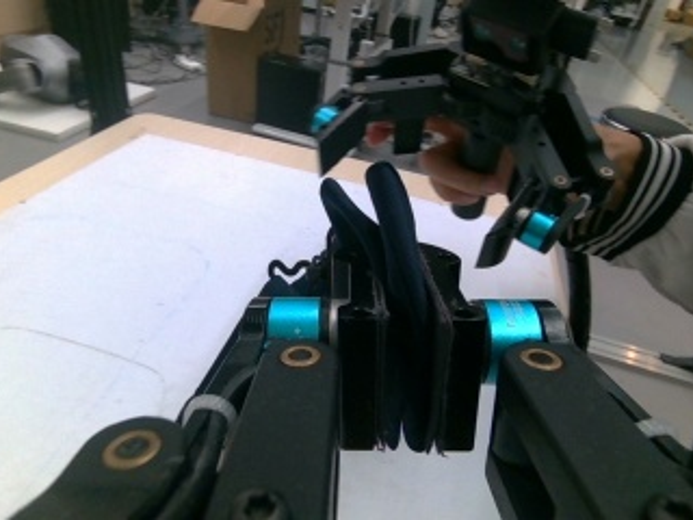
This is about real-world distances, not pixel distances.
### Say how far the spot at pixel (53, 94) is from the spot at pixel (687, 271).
Around 245.0 cm.

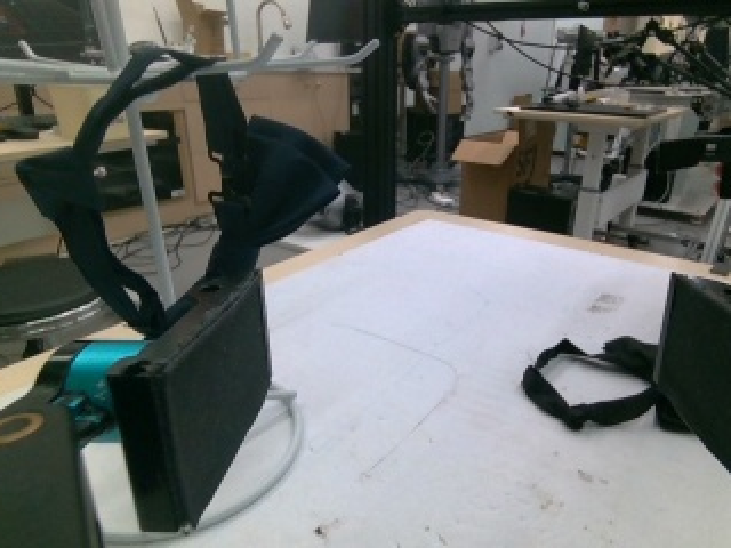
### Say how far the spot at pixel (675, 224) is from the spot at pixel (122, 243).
Around 306.7 cm.

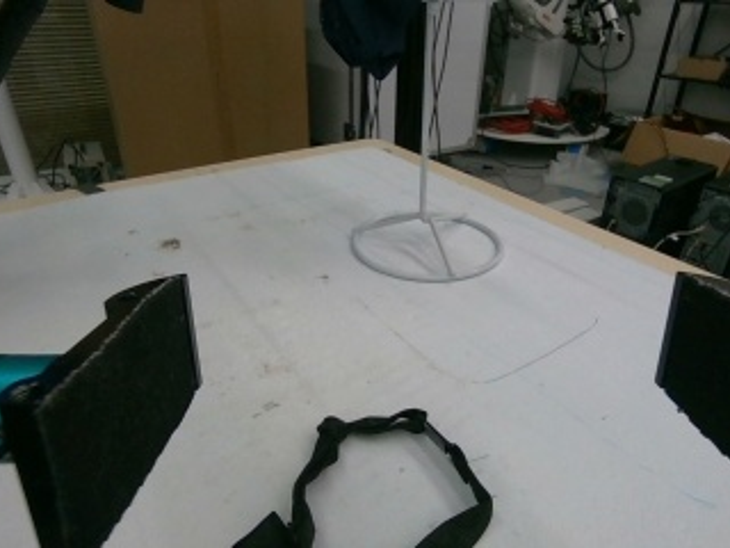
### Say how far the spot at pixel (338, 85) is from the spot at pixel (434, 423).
Around 213.6 cm.

